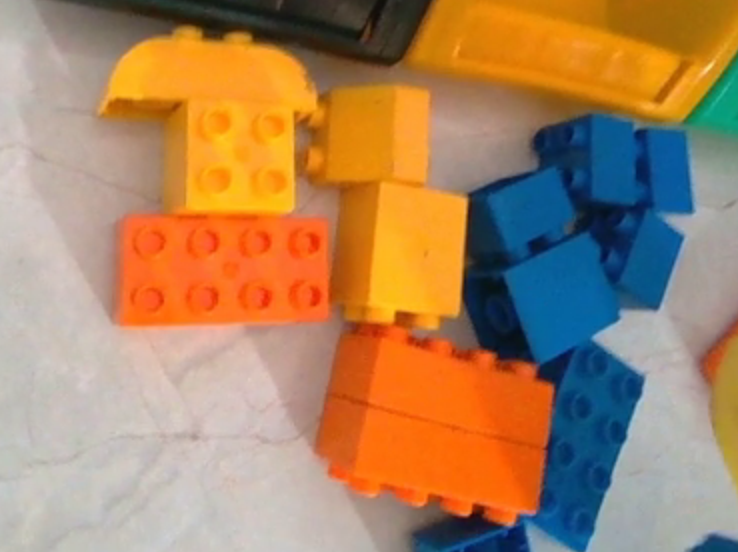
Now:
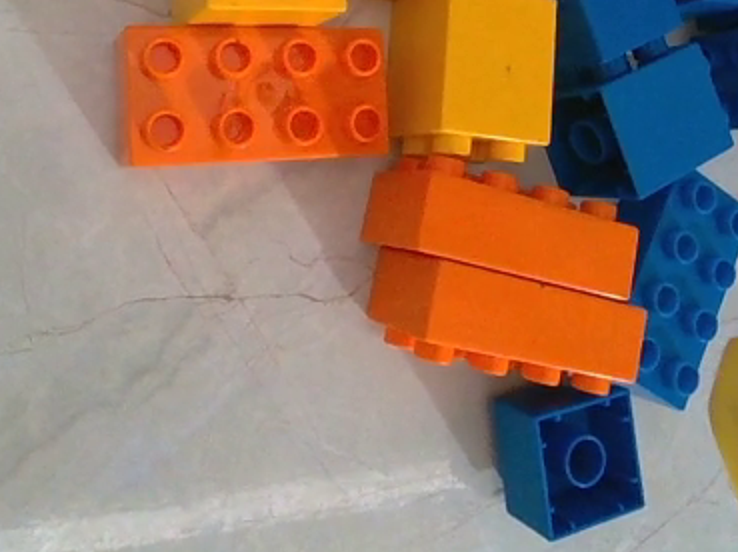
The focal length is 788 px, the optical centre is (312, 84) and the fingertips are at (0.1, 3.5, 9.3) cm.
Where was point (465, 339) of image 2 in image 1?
[390, 474]
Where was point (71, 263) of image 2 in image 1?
[68, 403]
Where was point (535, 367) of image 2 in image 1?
[450, 499]
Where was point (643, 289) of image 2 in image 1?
[549, 440]
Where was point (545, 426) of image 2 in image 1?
out of view
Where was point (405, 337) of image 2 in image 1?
[342, 472]
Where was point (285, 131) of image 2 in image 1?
[243, 301]
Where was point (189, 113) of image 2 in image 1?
[168, 285]
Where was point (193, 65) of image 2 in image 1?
[174, 248]
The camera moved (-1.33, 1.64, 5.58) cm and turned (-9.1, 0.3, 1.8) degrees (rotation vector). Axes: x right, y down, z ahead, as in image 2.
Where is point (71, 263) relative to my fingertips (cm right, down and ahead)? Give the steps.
Match in image 1: (68, 403)
Lens distortion: small
Without the rotation = (68, 403) rotated by (9.1, -0.3, -1.8) degrees = (83, 272)
Disparity in x = 83 − 71 = 12 px
Pixels from centre = 83 − 312 = -229 px
Depth = (focal length × move right − pixels from centre × move ahead) ÷ disparity = (788 × (-1.33) − (-229) × 5.58) ÷ 12 = (-1048.04 − (-1277.82)) ÷ 12 = 229.78 ÷ 12 = 19.1 cm
Right of the camera = (x − centre x) × depth ÷ focal length = (71 − 312) × 19.1 ÷ 788 = -5.8 cm
Down from the camera = (y − centre y) × depth ÷ focal length = (263 − 84) × 19.1 ÷ 788 = 4.3 cm
Offset = (right, down, depth) − fingertips = (-5.8, 4.3, 19.1) − (0.1, 3.5, 9.3) = (-5.9, 0.8, 9.8) cm
Between the fingers? no
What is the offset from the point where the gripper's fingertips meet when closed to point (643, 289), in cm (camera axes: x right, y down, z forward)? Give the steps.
Match in image 1: (549, 440)
Lens distortion: small
Without the rotation = (549, 440) rotated by (9.1, -0.3, -1.8) degrees = (540, 291)
Disparity in x = 540 − 643 = -103 px
Pixels from centre = 540 − 312 = 228 px
Depth = (focal length × move right − pixels from centre × move ahead) ÷ disparity = (788 × (-1.33) − 228 × 5.58) ÷ (-103) = (-1048.04 − 1272.24) ÷ (-103) = -2320.28 ÷ (-103) = 22.5 cm
Right of the camera = (x − centre x) × depth ÷ focal length = (643 − 312) × 22.5 ÷ 788 = 9.5 cm
Down from the camera = (y − centre y) × depth ÷ focal length = (289 − 84) × 22.5 ÷ 788 = 5.9 cm
Offset = (right, down, depth) − fingertips = (9.5, 5.9, 22.5) − (0.1, 3.5, 9.3) = (9.4, 2.4, 13.2) cm
Between the fingers? no
